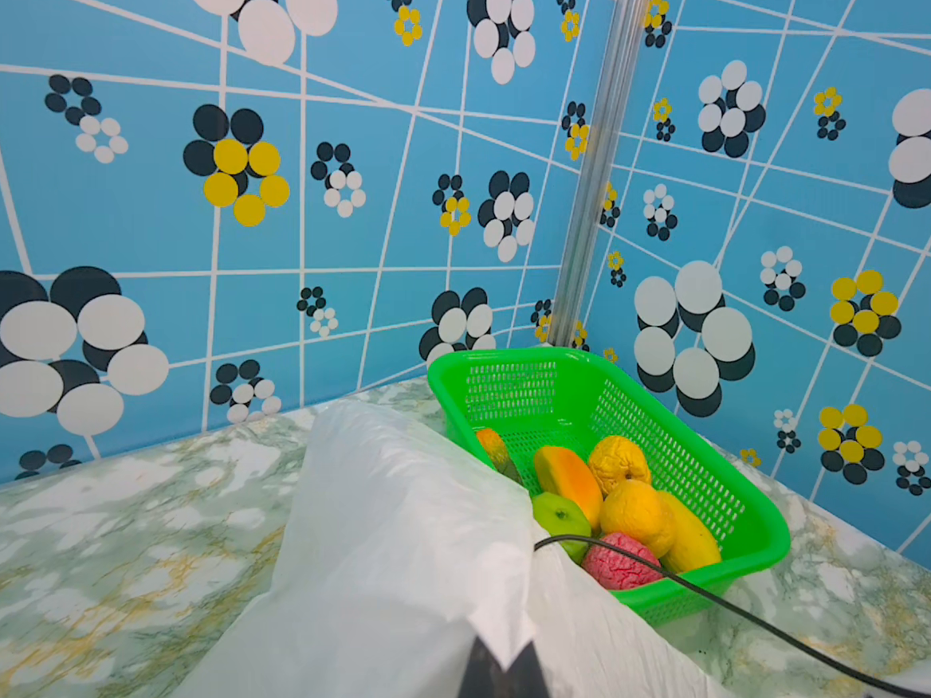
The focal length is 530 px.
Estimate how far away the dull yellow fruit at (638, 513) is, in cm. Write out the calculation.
Actual span ≈ 6.8 cm
Opposite edges: (606, 499), (674, 530)
Span in the image = sqrt((674 - 606)^2 + (530 - 499)^2) = 75 px
Distance from the camera = focal length * actual span / span in the image = 530 * 6.8 / 75 = 48.1 cm
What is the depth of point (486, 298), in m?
0.882
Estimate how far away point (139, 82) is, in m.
0.481
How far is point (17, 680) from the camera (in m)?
0.360
